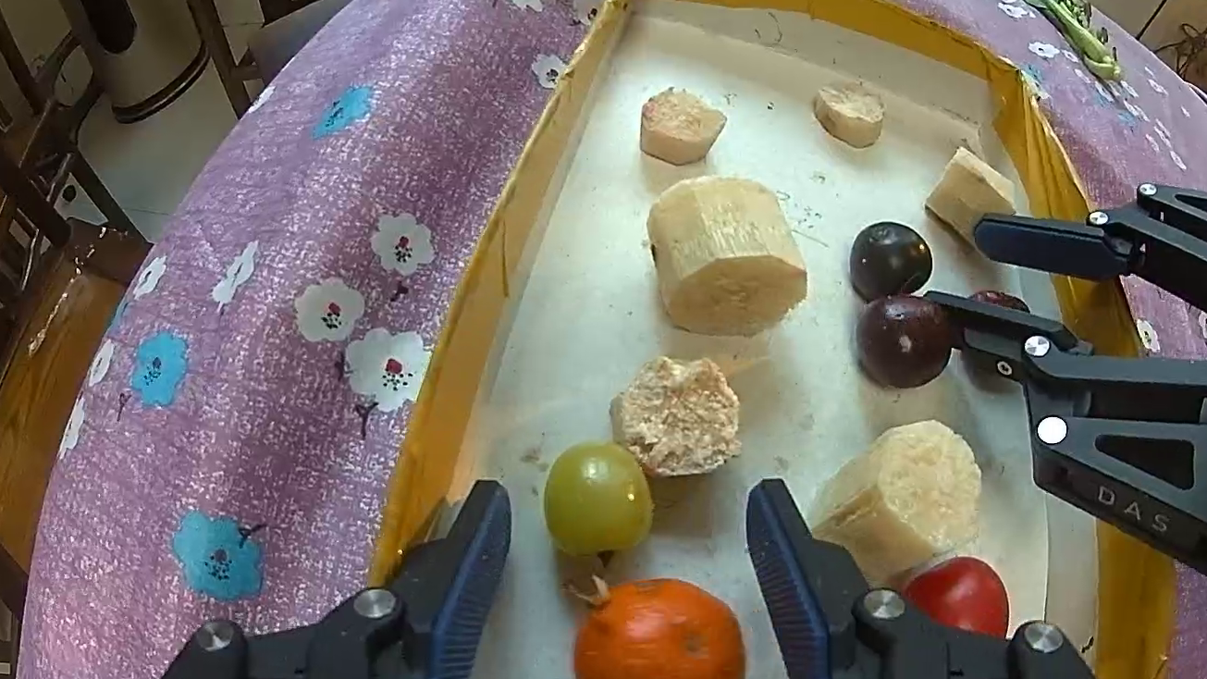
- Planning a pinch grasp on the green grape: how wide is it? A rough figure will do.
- 2 cm.
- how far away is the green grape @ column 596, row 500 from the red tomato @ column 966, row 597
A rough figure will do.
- 9 cm.
